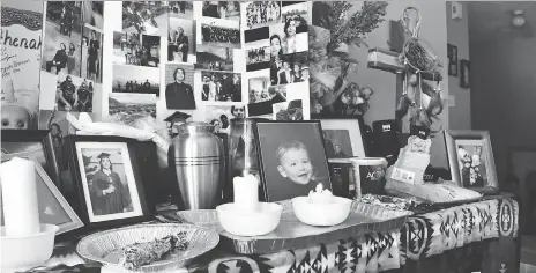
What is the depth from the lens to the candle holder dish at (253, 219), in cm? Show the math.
Opposite edges: (217, 217), (281, 216)
True span across the view ≈ 11.2 cm
Apparent span = sqrt((281 - 217)^2 + (217 - 216)^2) = 64 px
Focal length ≈ 390 px
Distance = focal length * true span / apparent span = 390 * 11.2 / 64 = 68.2 cm
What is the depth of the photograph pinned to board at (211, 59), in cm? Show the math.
Opposite edges: (196, 57), (233, 59)
True span across the view ≈ 11.5 cm
Apparent span = sqrt((233 - 196)^2 + (59 - 57)^2) = 37 px
Distance = focal length * true span / apparent span = 390 * 11.5 / 37 = 121.2 cm
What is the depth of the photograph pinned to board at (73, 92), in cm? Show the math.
Opposite edges: (39, 89), (101, 92)
True span across the view ≈ 15.1 cm
Apparent span = sqrt((101 - 39)^2 + (92 - 89)^2) = 62 px
Distance = focal length * true span / apparent span = 390 * 15.1 / 62 = 95.0 cm
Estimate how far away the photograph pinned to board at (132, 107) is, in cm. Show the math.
Opposite edges: (108, 105), (156, 106)
True span across the view ≈ 13.1 cm
Apparent span = sqrt((156 - 108)^2 + (106 - 105)^2) = 48 px
Distance = focal length * true span / apparent span = 390 * 13.1 / 48 = 106.4 cm
